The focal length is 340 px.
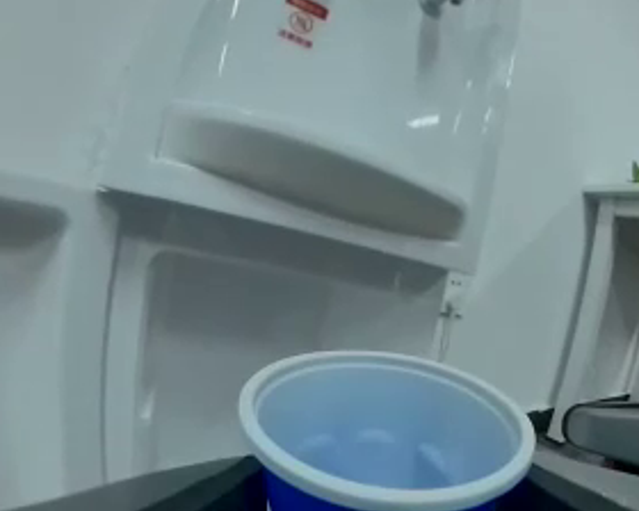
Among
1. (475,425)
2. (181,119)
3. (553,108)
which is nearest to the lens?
(475,425)

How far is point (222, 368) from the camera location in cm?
27.4

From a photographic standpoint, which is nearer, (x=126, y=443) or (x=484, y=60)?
(x=126, y=443)

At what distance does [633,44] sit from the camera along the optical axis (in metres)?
0.930

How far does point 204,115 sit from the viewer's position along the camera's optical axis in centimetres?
19.1

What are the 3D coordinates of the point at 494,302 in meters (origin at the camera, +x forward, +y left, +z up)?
(0.701, -0.389, -0.104)

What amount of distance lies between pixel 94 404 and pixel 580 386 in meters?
1.075

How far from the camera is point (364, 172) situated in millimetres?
210

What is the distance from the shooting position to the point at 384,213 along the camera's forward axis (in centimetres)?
23.7

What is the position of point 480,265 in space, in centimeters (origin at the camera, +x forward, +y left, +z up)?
(67.4, -33.8, -1.9)

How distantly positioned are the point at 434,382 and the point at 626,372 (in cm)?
161.3

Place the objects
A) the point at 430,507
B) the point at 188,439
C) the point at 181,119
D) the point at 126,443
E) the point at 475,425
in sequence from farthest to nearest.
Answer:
1. the point at 188,439
2. the point at 126,443
3. the point at 181,119
4. the point at 475,425
5. the point at 430,507

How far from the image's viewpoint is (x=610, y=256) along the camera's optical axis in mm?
754

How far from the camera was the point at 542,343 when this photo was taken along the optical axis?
30.78 inches

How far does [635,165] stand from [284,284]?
48.27 inches

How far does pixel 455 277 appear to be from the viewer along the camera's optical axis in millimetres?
653

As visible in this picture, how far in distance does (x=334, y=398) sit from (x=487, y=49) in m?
0.360

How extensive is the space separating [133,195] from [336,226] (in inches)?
5.28

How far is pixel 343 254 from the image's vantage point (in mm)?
280

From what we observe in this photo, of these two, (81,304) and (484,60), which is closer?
(81,304)

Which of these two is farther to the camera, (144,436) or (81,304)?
(144,436)

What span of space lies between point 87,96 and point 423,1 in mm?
298

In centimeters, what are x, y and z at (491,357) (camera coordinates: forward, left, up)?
(71.3, -39.7, -23.8)
